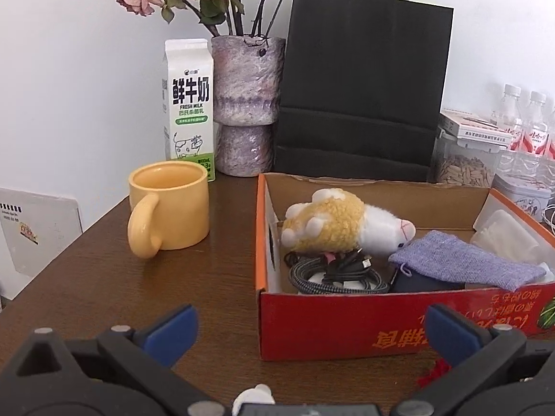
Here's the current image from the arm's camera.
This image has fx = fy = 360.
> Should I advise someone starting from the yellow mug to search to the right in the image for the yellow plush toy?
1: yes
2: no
1
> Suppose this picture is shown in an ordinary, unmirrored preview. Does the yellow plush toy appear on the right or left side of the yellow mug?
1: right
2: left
1
